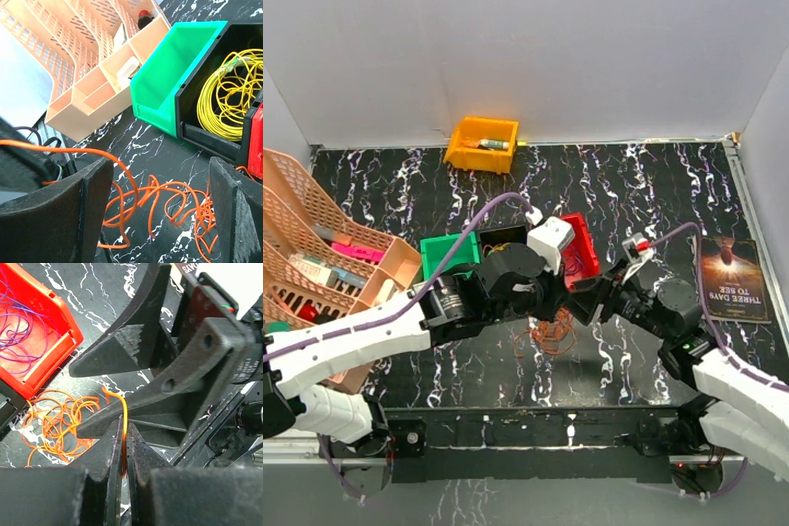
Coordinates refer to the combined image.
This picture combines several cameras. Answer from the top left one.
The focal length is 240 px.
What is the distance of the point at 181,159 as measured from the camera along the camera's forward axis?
35.4cm

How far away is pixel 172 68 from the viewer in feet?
1.427

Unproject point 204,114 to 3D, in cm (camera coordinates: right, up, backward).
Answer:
(9.8, 2.3, -30.8)

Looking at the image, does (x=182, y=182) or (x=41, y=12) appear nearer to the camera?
(x=182, y=182)

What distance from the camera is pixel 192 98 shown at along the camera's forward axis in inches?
12.64

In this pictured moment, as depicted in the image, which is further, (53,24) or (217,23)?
(53,24)

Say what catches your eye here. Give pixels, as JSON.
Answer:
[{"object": "yellow cable", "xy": [232, 90]}]

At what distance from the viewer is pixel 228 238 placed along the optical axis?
0.315ft

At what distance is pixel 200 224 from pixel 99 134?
32.6 centimetres

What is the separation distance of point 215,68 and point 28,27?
0.566 m

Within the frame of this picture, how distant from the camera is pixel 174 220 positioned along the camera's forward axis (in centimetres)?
30.8

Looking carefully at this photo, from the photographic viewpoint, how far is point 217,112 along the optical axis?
0.320 metres

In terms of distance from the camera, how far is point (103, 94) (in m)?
0.526

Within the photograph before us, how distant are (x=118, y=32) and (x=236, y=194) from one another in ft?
2.228

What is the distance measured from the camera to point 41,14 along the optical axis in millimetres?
628

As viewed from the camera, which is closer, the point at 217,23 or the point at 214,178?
the point at 214,178

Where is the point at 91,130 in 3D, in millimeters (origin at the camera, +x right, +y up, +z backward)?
(-89, 2, -571)

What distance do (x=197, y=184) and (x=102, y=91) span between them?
30.3 centimetres
